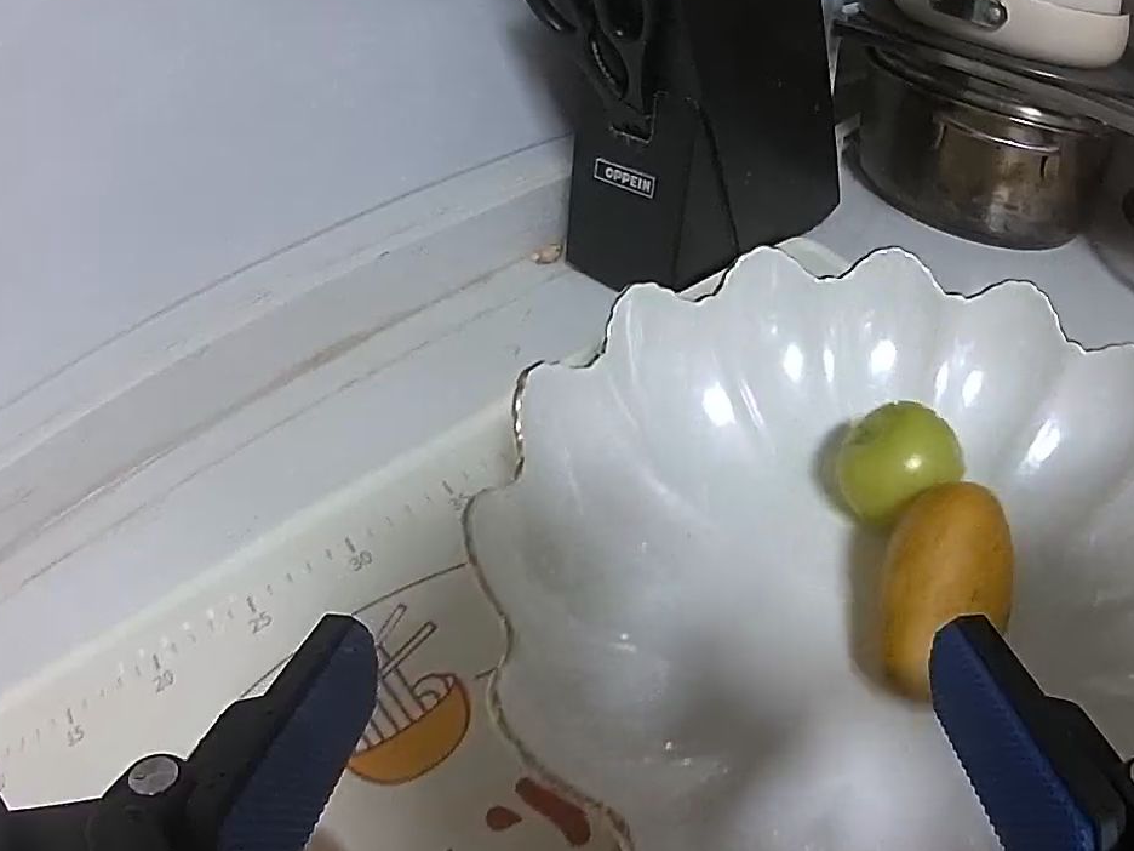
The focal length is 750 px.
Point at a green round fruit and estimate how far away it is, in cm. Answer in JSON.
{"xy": [899, 462], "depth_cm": 26.5}
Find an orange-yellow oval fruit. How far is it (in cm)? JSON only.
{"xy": [941, 583], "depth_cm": 22.8}
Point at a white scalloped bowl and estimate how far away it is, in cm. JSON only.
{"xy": [723, 468], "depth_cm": 29.9}
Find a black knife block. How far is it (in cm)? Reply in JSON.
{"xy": [705, 80], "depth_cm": 31.7}
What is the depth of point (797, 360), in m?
0.313
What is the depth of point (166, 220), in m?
0.283
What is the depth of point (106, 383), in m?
0.287
